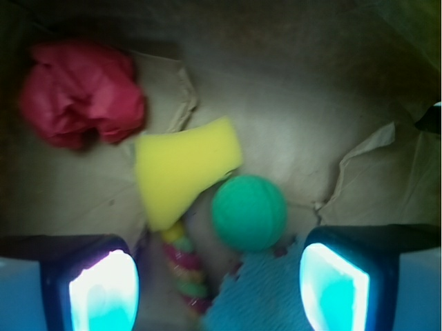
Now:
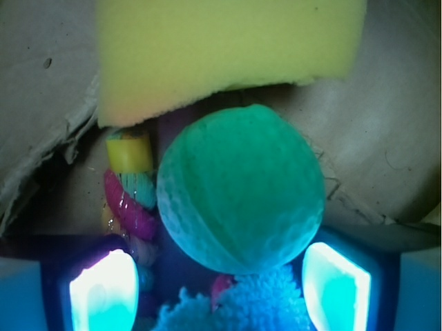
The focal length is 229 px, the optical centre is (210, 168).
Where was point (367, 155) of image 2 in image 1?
[288, 179]
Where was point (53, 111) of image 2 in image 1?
[124, 223]
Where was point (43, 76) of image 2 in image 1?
[112, 208]
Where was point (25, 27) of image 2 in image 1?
[91, 188]
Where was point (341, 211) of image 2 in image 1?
[289, 213]
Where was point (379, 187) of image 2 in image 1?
[304, 192]
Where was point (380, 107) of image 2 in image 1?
[285, 152]
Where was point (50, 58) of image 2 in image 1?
[112, 199]
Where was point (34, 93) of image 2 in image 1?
[110, 218]
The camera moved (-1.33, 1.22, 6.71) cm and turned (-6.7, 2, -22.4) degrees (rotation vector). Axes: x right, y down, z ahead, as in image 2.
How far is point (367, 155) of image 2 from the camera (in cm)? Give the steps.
Match in image 1: (288, 179)
Lens distortion: too large to triangulate
Depth by eye ≈ 7.6 cm
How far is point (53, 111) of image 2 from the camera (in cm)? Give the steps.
Match in image 1: (124, 223)
Lens distortion: too large to triangulate
Depth by eye ≈ 6.7 cm
